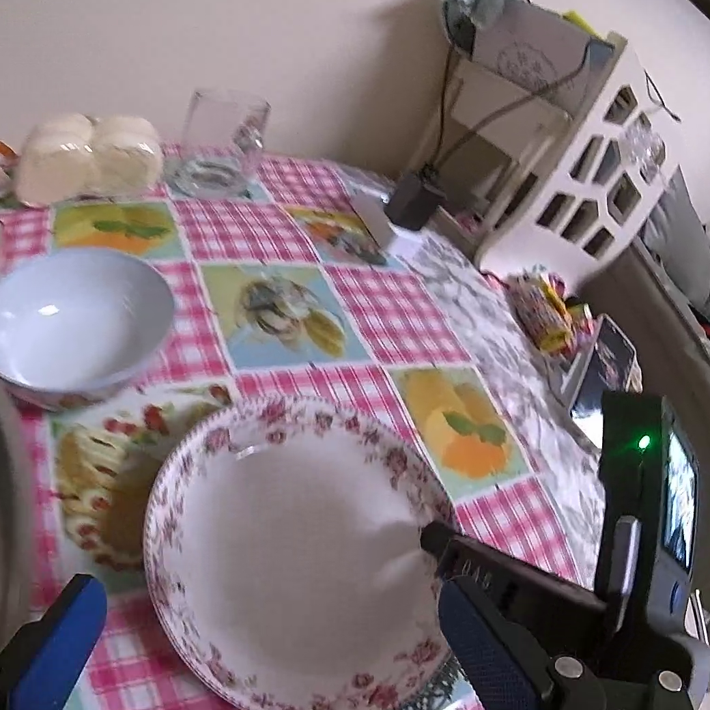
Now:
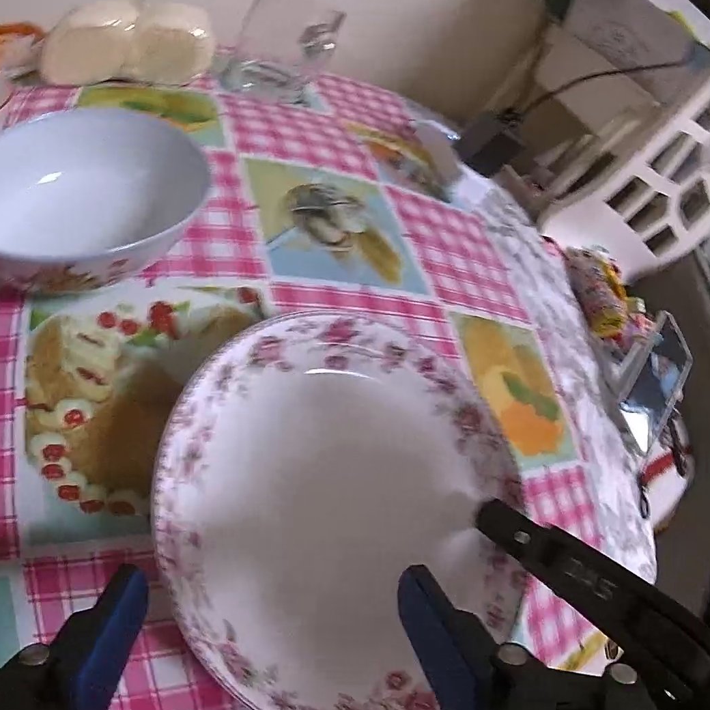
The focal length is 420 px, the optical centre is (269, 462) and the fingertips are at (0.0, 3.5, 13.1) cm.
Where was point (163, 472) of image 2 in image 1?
[149, 540]
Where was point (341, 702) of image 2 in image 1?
[314, 700]
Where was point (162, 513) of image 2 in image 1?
[152, 569]
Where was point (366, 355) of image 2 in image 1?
[300, 426]
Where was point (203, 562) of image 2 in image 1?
[188, 602]
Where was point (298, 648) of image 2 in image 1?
[271, 660]
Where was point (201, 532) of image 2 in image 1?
[184, 580]
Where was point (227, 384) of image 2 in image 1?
[189, 469]
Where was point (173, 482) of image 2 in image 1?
[157, 546]
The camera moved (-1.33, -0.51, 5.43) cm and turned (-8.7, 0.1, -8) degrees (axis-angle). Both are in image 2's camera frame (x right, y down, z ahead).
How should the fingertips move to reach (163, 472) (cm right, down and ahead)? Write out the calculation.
Same point in image 1: (149, 540)
Lens distortion: too large to triangulate
Depth by eye ≈ 13.2 cm
Right of the camera = (x − centre x) × depth / focal length = (163 − 269) × 13.2 / 420 = -3.3 cm
Down from the camera = (y − centre y) × depth / focal length = (472 − 462) × 13.2 / 420 = 0.3 cm
Offset = (right, down, depth) − fingertips = (-3.3, 0.3, 13.2) − (0.0, 3.5, 13.1) = (-3.3, -3.2, 0.1) cm
Would the fingertips close on that exact spot? no
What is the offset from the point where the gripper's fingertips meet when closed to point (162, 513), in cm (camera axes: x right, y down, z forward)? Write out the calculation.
Same point in image 1: (152, 569)
Lens distortion: too large to triangulate
Depth by eye ≈ 12.8 cm
Right of the camera = (x − centre x) × depth / focal length = (162 − 269) × 12.8 / 420 = -3.3 cm
Down from the camera = (y − centre y) × depth / focal length = (513 − 462) × 12.8 / 420 = 1.6 cm
Offset = (right, down, depth) − fingertips = (-3.3, 1.6, 12.8) − (0.0, 3.5, 13.1) = (-3.3, -1.9, -0.3) cm
Would the fingertips close on that exact spot? no
